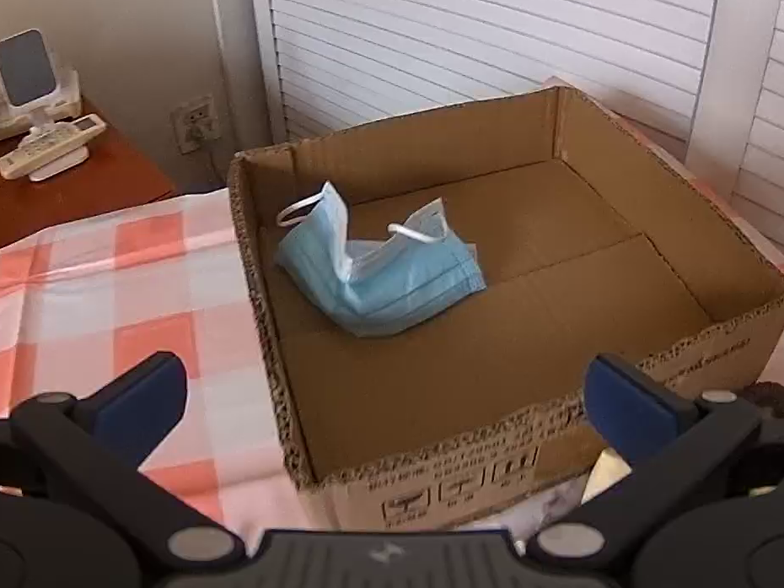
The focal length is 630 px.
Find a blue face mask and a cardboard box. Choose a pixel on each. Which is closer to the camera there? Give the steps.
Blue face mask: pixel (376, 288), depth ≈ 32.9 cm
Cardboard box: pixel (442, 422), depth ≈ 29.7 cm
Compare the depths: 29.7 < 32.9
Answer: cardboard box
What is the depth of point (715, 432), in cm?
7.9
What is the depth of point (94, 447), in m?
0.077
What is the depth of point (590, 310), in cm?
35.1
